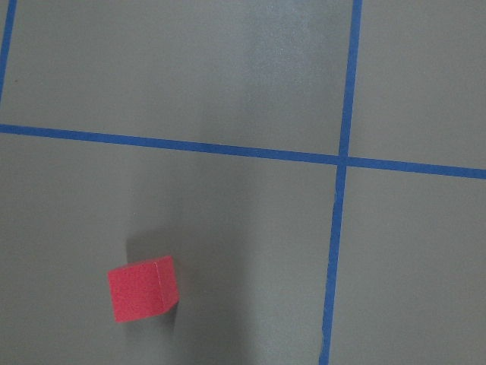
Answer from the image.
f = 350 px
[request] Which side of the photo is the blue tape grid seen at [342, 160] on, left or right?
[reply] Right
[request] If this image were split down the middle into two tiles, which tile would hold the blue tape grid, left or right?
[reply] Right
